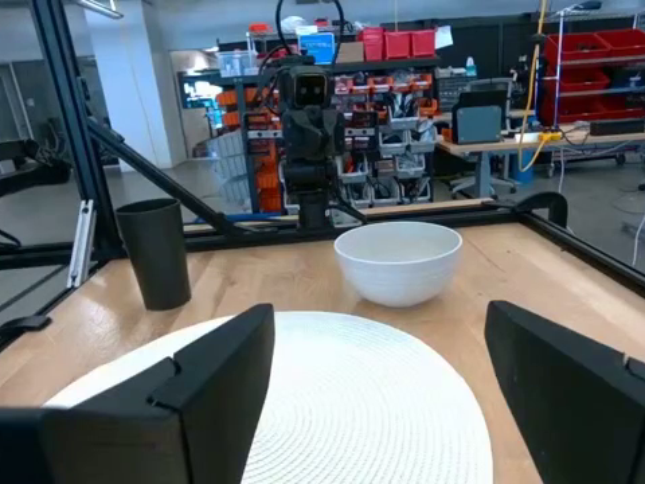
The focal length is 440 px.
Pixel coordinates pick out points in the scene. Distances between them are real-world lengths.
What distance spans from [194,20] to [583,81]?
4024 millimetres

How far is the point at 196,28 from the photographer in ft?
15.62

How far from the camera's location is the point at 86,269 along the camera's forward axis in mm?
686

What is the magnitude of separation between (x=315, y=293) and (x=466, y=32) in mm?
4477

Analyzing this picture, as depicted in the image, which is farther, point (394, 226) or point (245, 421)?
point (394, 226)

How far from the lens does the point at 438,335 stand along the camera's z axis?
437 mm

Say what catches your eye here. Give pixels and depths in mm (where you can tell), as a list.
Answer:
- bowl [398, 260]
- cup [157, 252]: 521 mm

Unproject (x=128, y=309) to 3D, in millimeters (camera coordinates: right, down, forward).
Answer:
(-249, 87, 563)

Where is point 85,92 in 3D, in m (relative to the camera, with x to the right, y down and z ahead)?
(-0.371, -0.234, 0.687)

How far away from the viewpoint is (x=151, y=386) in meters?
0.06

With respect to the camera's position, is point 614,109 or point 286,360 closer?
point 286,360

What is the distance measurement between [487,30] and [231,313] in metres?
4.63

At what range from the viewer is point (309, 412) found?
1.137ft

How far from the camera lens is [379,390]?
0.36 m

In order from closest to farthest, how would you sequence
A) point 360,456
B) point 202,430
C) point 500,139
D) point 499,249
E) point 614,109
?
point 202,430 → point 360,456 → point 499,249 → point 500,139 → point 614,109

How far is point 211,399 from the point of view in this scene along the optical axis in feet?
0.22

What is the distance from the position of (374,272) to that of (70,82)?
560 millimetres

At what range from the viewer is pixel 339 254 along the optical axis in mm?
487
